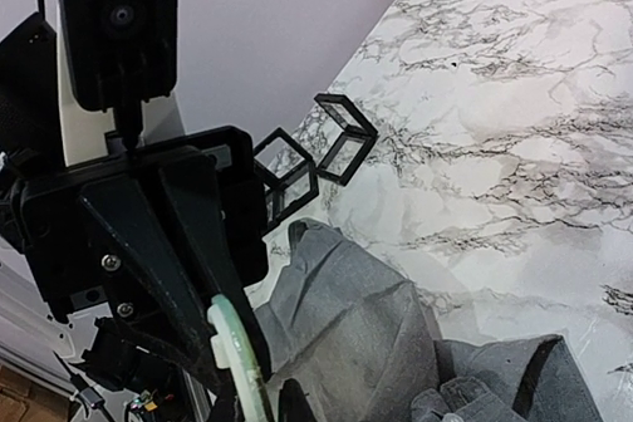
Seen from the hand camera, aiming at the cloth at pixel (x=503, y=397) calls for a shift down.
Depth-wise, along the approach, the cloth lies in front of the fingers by 6 centimeters.
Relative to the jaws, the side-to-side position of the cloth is 14 centimeters right.
